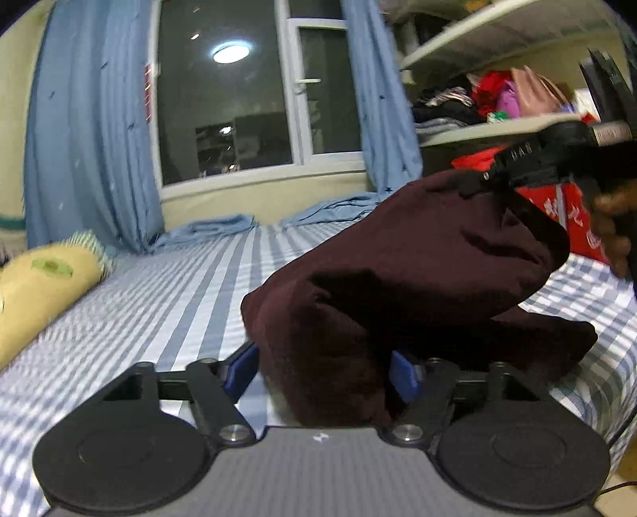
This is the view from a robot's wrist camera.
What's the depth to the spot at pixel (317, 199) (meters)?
1.61 meters

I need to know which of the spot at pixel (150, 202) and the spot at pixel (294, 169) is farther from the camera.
the spot at pixel (294, 169)

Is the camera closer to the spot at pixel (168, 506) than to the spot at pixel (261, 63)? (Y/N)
Y

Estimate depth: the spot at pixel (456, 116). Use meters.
1.11 meters

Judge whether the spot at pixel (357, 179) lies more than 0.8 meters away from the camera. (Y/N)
Y

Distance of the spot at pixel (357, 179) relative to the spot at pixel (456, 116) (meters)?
0.68 meters

